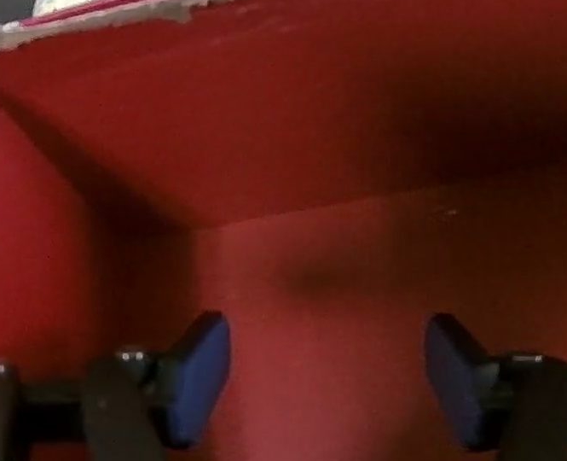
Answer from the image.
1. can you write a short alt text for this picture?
a robot gripper with two blue-tipped fingers reaches into an empty-looking red box.
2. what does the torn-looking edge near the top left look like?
it's a rough, ragged strip in a pale greyish colour.
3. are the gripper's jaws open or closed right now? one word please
open
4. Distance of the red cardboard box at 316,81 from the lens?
Depth: 179 millimeters.
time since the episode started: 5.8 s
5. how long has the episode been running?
it's been running for 5.8 seconds.
